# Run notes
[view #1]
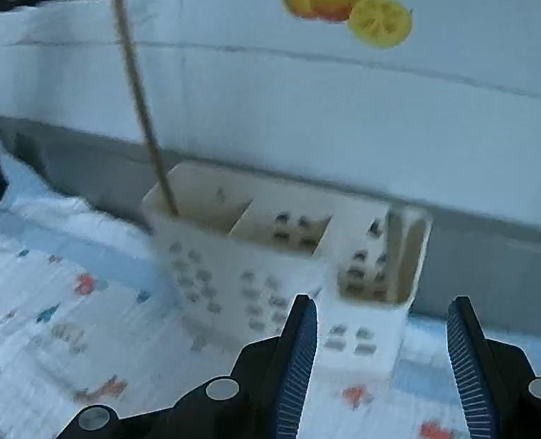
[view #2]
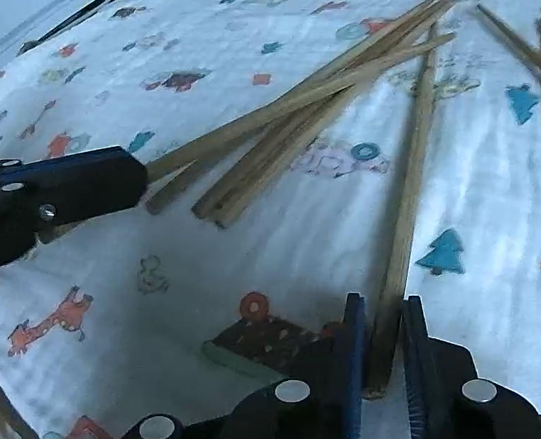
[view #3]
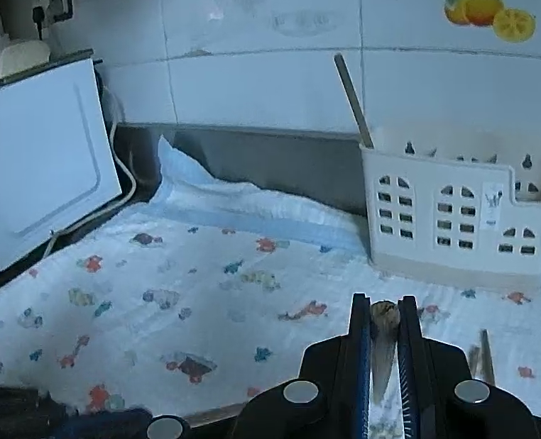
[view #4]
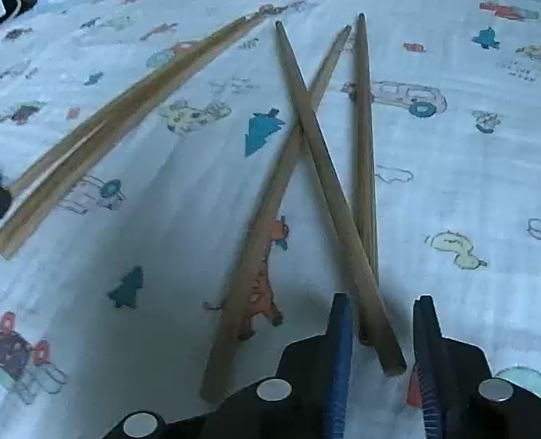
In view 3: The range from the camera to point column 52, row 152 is sixty-one centimetres.
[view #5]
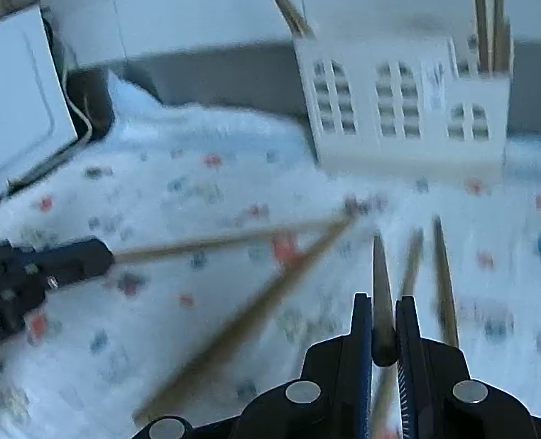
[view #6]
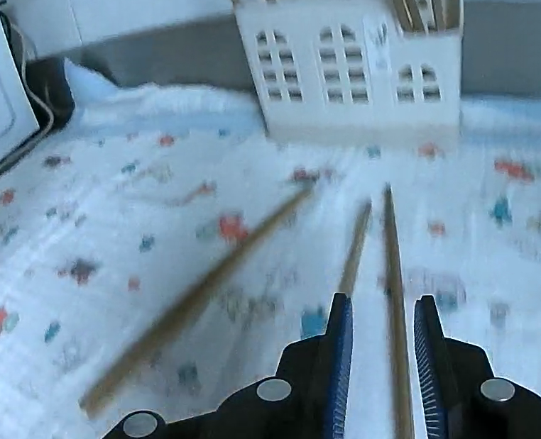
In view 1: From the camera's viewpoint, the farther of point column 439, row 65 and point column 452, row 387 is point column 452, row 387.
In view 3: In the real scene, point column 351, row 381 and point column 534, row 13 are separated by forty-four centimetres, point to point.
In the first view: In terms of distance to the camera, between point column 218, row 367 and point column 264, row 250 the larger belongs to point column 218, row 367.
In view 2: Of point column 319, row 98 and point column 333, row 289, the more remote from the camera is point column 319, row 98.
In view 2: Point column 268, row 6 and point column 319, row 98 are eighteen centimetres apart.
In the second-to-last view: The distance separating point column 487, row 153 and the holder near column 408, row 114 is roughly eight centimetres.
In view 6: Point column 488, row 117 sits thirty-eight centimetres from the camera.
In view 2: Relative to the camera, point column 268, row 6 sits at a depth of thirty-five centimetres.
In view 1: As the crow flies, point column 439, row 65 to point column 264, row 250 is seventeen centimetres.
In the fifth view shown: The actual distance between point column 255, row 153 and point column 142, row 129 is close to twenty-three centimetres.
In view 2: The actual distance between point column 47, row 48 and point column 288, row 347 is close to fifty centimetres.
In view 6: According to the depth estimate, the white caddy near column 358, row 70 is thirty-four centimetres from the camera.
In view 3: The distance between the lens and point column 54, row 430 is twenty-one centimetres.
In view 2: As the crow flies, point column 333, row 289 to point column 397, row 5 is twenty-four centimetres.
